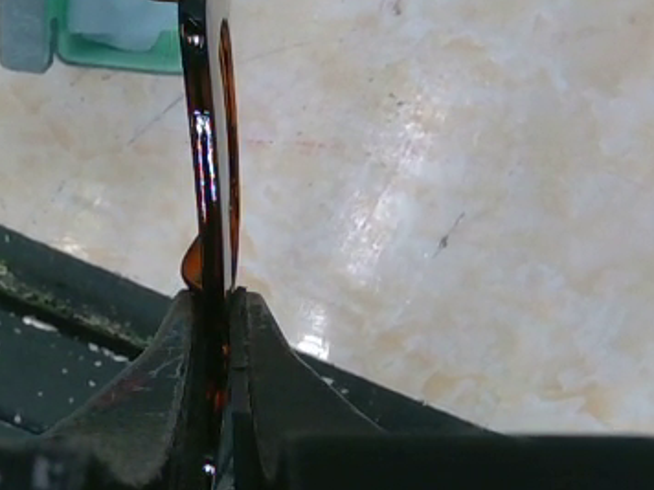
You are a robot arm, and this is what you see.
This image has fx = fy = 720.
Judging by eye, point x=379, y=232 is 37 cm from the camera.
Looking through the camera, point x=35, y=178 is about 35 cm away.
Measured from the camera, the farther of point x=270, y=32 and point x=610, y=356 is point x=610, y=356.
Point x=270, y=32 and point x=324, y=309 are 14 cm apart.
The vector from point x=625, y=63 to point x=377, y=173 has a length of 13 cm.
Point x=625, y=63 has a depth from the camera of 36 cm.
Straight-line distance, point x=35, y=178 to point x=610, y=356: 32 cm.
From the lens, point x=377, y=173 is about 36 cm away.
